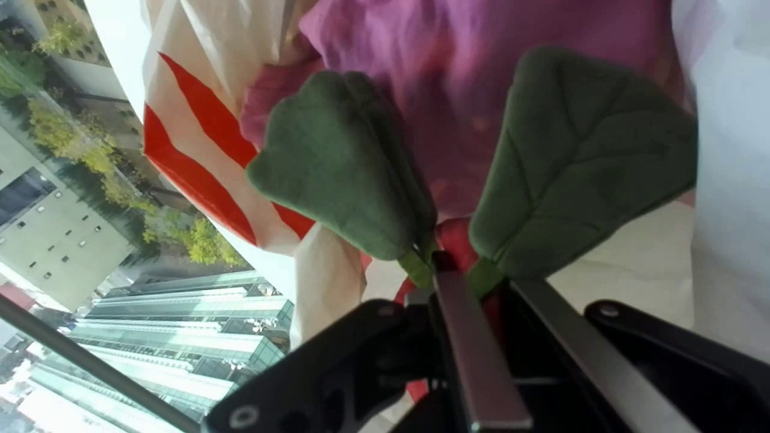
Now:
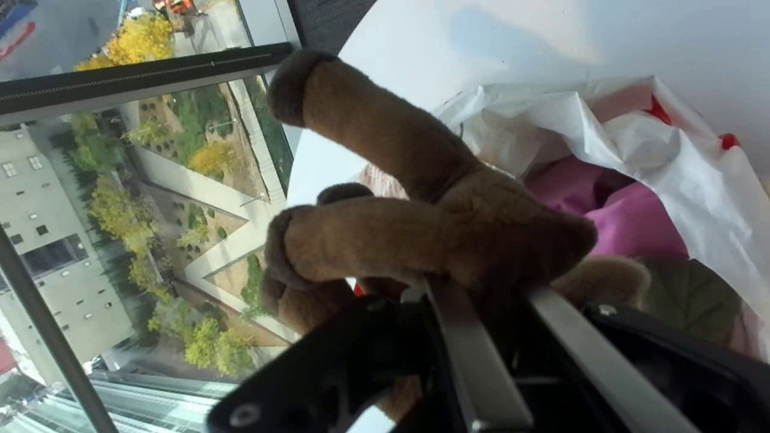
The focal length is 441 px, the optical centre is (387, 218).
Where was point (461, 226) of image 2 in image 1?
moved
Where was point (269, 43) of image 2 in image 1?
out of view
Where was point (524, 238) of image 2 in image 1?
moved
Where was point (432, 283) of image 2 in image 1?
on the gripper
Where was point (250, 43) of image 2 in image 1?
out of view
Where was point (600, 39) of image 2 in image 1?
out of view
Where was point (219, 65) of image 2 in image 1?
out of view
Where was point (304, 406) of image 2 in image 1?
on the gripper
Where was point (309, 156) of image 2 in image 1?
out of view
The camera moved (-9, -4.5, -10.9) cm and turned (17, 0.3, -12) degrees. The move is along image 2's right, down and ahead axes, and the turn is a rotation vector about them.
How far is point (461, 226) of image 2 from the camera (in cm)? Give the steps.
Same point in image 1: it moved, so can't triangulate
Depth by eye ≈ 12.0 cm
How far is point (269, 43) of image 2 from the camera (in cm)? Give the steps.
Same point in image 1: out of view, so can't triangulate
Depth by eye ≈ 148.9 cm
